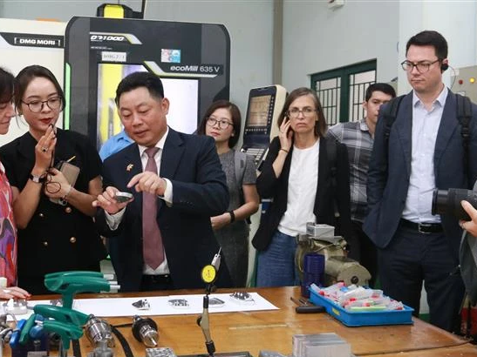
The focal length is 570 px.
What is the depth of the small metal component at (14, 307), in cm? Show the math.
Endpoints: (4, 307), (27, 307)
Real size ≈ 6.6 cm
Size in pixels = 27 - 4 = 23 px
Distance = focal length * real size / size in pixels = 570 * 6.6 / 23 = 163.6 cm
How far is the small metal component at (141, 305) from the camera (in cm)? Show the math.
Endpoints: (132, 305), (149, 303)
Real size ≈ 5.5 cm
Size in pixels = sqrt((149 - 132)^2 + (305 - 303)^2) = 17 px
Distance = focal length * real size / size in pixels = 570 * 5.5 / 17 = 184.4 cm
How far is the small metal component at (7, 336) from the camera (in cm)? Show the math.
Endpoints: (6, 327), (6, 343)
Real size ≈ 3.8 cm
Size in pixels = 343 - 327 = 16 px
Distance = focal length * real size / size in pixels = 570 * 3.8 / 16 = 135.4 cm
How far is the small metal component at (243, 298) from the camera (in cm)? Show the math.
Endpoints: (229, 295), (254, 299)
Real size ≈ 8.2 cm
Size in pixels = sqrt((254 - 229)^2 + (299 - 295)^2) = 25 px
Distance = focal length * real size / size in pixels = 570 * 8.2 / 25 = 187.0 cm
